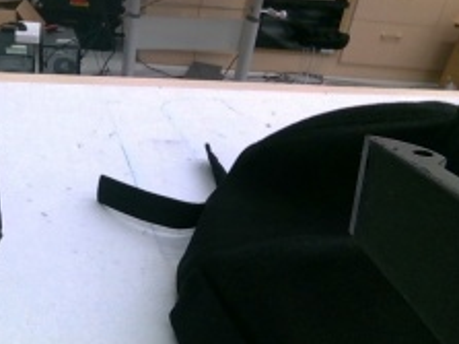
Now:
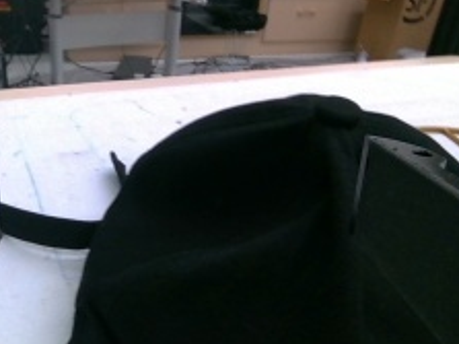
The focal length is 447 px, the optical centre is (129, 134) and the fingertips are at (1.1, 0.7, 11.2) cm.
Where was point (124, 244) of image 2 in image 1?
[231, 226]
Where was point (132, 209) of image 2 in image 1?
[241, 194]
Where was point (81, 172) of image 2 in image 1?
[173, 159]
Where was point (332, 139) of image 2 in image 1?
out of view
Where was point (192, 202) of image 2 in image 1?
[305, 195]
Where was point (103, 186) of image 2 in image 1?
[196, 174]
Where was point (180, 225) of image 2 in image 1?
[290, 215]
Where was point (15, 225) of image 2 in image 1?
[117, 197]
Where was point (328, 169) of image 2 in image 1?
out of view
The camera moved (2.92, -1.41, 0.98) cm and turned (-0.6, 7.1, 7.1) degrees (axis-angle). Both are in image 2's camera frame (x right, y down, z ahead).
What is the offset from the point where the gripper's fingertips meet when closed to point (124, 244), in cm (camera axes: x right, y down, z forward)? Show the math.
In image 1: (231, 226)
Lens distortion: small
Corrected for the turn = (231, 226) rotated by (0.6, -7.1, -7.1) degrees = (184, 210)
Parallax in x = 184 − 124 = 60 px
Pixels from centre = 184 − 129 = 55 px
Depth = (focal length × move right − pixels from centre × move ahead) / parallax = (447 × 2.92 − 55 × 0.98) / 60 = (1305.24 − 53.9) / 60 = 1251.34 / 60 = 20.9 cm
Right of the camera = (x − centre x) × depth / focal length = (124 − 129) × 20.9 / 447 = -0.2 cm
Down from the camera = (y − centre y) × depth / focal length = (244 − 134) × 20.9 / 447 = 5.1 cm
Offset = (right, down, depth) − fingertips = (-0.2, 5.1, 20.9) − (1.1, 0.7, 11.2) = (-1.3, 4.4, 9.7) cm
Would closing now pinch that exact spot? no
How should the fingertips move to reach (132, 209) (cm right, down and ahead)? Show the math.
In image 1: (241, 194)
Lens distortion: small
Corrected for the turn = (241, 194) rotated by (0.6, -7.1, -7.1) degrees = (190, 177)
Parallax in x = 190 − 132 = 58 px
Pixels from centre = 190 − 129 = 61 px
Depth = (focal length × move right − pixels from centre × move ahead) / parallax = (447 × 2.92 − 61 × 0.98) / 58 = (1305.24 − 59.78) / 58 = 1245.46 / 58 = 21.5 cm
Right of the camera = (x − centre x) × depth / focal length = (132 − 129) × 21.5 / 447 = 0.1 cm
Down from the camera = (y − centre y) × depth / focal length = (209 − 134) × 21.5 / 447 = 3.6 cm
Offset = (right, down, depth) − fingertips = (0.1, 3.6, 21.5) − (1.1, 0.7, 11.2) = (-1.0, 2.9, 10.3) cm
Would closing now pinch that exact spot? no
